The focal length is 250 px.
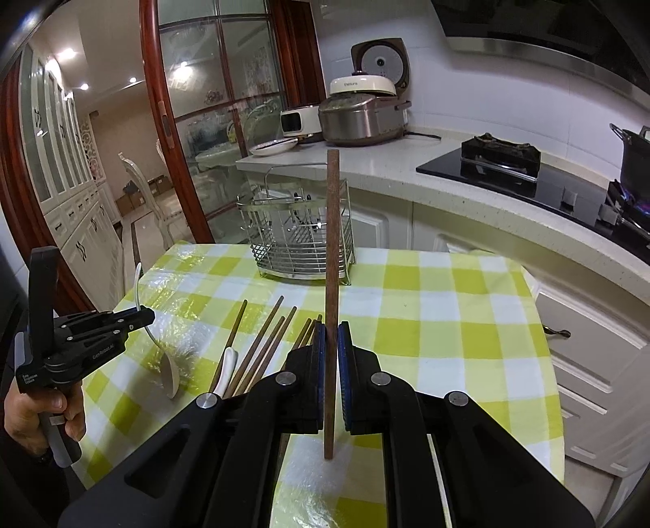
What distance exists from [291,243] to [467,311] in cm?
26.6

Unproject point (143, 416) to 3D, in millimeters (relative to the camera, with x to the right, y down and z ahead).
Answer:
(-247, 199, 225)

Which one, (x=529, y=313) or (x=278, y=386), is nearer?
(x=278, y=386)

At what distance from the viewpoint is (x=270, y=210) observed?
31.7cm

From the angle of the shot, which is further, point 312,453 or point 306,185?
point 306,185

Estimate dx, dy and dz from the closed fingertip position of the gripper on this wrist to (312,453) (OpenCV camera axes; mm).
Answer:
(-16, 144, 67)

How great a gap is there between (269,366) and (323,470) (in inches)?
5.65

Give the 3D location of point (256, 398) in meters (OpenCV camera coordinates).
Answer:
(-0.021, 0.038, 0.065)

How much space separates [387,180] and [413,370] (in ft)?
1.202

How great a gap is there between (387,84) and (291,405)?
0.904m

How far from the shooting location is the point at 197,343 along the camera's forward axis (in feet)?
1.063

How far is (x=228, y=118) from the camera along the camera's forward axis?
95.1 centimetres

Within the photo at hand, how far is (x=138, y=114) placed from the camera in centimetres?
314.3

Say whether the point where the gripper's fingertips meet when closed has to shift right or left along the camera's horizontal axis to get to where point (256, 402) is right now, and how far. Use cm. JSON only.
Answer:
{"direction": "left", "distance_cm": 2.1}

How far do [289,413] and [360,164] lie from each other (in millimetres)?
604

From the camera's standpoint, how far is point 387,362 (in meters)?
0.269

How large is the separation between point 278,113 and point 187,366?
1269mm

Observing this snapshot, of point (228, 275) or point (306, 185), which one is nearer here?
point (228, 275)

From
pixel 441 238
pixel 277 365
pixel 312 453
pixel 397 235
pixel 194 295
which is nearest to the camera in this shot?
pixel 312 453

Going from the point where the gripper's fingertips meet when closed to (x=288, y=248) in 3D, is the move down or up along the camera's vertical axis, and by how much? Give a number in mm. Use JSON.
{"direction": "up", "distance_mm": 65}

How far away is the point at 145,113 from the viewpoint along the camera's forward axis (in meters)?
3.257

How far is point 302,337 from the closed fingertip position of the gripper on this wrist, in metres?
0.197

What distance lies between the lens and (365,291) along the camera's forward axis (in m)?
0.366

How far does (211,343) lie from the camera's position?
0.323 meters

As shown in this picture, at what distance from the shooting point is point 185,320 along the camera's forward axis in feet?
1.201

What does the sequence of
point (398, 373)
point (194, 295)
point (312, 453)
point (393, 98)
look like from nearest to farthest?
point (312, 453) → point (398, 373) → point (194, 295) → point (393, 98)

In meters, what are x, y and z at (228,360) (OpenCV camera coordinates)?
(-0.126, 0.117, 0.288)
